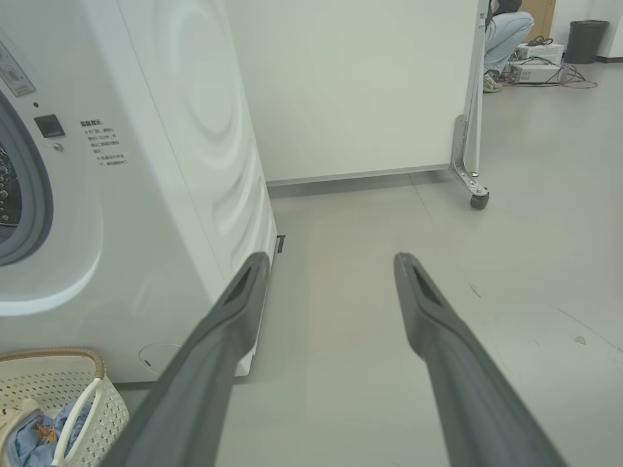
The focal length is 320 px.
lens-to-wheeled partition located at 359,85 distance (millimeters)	865
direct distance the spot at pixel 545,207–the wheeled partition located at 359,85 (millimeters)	616
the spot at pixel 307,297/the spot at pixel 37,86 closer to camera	spot at pixel 37,86
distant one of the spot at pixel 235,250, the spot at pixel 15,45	spot at pixel 235,250
